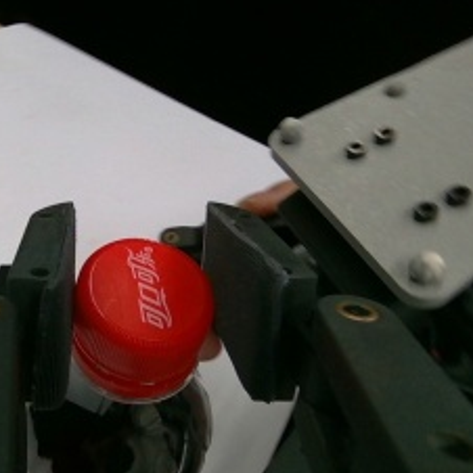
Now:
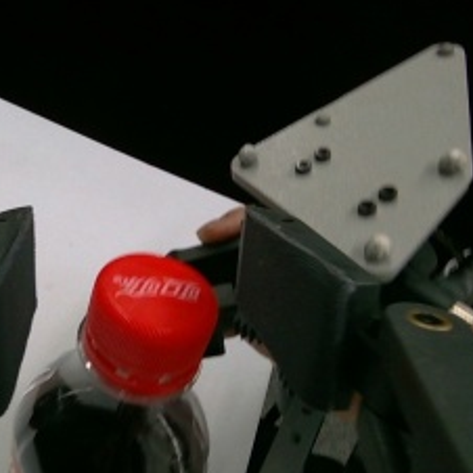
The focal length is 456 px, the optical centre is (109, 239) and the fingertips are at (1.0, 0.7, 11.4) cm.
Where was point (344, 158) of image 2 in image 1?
[412, 142]
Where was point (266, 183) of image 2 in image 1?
[307, 165]
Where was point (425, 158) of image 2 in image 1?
out of view
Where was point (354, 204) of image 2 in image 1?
[411, 205]
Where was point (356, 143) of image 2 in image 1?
[434, 124]
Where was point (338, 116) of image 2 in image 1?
[417, 85]
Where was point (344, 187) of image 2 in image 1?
[403, 181]
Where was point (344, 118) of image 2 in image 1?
[424, 89]
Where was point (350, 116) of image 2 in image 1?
[433, 86]
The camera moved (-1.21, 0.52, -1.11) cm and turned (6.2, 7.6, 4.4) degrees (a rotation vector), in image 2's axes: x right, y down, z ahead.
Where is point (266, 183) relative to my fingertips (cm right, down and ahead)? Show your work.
Same point in image 1: (307, 165)
Lens distortion: small
With the camera's turn undone = (307, 165) rotated by (-6.2, -7.6, -4.4) degrees = (233, 205)
Disparity in x = 233 - 266 = -33 px
Pixels from centre = 233 - 109 = 124 px
Depth = (focal length * move right - pixels from centre * move ahead) / disparity = (456 * (-1.21) - 124 * (-1.11)) / (-33) = (-551.76 - (-137.64)) / (-33) = -414.12 / (-33) = 12.5 cm
Right of the camera = (x - centre x) * depth / focal length = (266 - 109) * 12.5 / 456 = 4.3 cm
Down from the camera = (y - centre y) * depth / focal length = (183 - 239) * 12.5 / 456 = -1.5 cm
Offset = (right, down, depth) - fingertips = (4.3, -1.5, 12.5) - (1.0, 0.7, 11.4) = (3.3, -2.2, 1.1) cm
Between the fingers? no
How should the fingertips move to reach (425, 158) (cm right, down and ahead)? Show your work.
Same point in image 1: out of view, so can't triangulate
Depth by eye ~ 12.3 cm
Right of the camera = (x - centre x) * depth / focal length = (425 - 109) * 12.3 / 456 = 8.5 cm
Down from the camera = (y - centre y) * depth / focal length = (158 - 239) * 12.3 / 456 = -2.2 cm
Offset = (right, down, depth) - fingertips = (8.5, -2.2, 12.3) - (1.0, 0.7, 11.4) = (7.5, -2.9, 0.9) cm
Between the fingers? no
